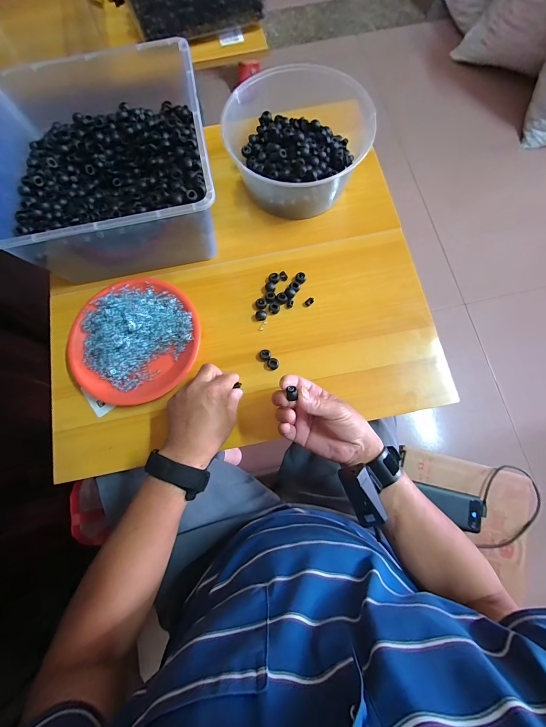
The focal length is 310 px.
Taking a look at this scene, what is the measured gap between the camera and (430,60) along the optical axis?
3.902 ft

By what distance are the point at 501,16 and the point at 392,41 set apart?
0.37 meters

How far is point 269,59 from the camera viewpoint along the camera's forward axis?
47.30 inches

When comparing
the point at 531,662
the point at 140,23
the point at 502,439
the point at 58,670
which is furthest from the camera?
the point at 502,439

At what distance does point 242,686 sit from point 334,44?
1822mm

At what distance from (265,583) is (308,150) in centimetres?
57.8

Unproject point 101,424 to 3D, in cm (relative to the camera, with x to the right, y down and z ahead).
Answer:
(-25.9, 9.3, 46.6)

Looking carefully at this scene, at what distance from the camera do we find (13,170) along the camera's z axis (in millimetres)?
459

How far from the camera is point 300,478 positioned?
573 millimetres

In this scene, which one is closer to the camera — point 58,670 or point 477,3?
point 58,670

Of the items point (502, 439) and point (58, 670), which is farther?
point (502, 439)

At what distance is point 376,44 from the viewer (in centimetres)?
121.5

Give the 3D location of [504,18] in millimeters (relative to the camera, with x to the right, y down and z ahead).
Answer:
(746, -1112, 994)

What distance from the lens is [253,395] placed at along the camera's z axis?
46.6 cm

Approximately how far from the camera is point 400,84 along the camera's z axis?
3.954 feet

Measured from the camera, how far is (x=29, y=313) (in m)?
0.63

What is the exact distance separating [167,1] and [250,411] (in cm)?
79.4

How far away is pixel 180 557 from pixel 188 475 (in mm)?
201

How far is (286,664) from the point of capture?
21.7 cm

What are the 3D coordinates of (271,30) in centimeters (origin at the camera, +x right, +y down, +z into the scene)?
(-0.5, -136.1, 126.3)

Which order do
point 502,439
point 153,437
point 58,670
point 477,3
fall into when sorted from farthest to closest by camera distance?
point 477,3 > point 502,439 > point 153,437 > point 58,670

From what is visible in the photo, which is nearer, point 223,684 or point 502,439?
point 223,684

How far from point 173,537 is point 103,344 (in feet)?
0.94
